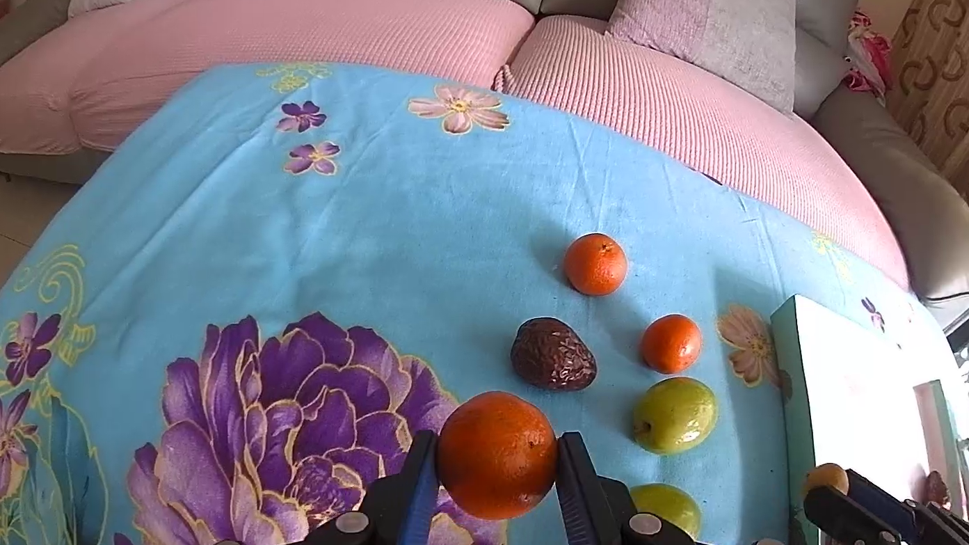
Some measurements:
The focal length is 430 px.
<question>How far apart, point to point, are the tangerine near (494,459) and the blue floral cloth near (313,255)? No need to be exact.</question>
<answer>Approximately 0.18 m.</answer>
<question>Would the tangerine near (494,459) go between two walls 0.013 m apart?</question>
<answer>No.</answer>
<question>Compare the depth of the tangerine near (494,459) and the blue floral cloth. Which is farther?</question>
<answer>The farther one is the blue floral cloth.</answer>
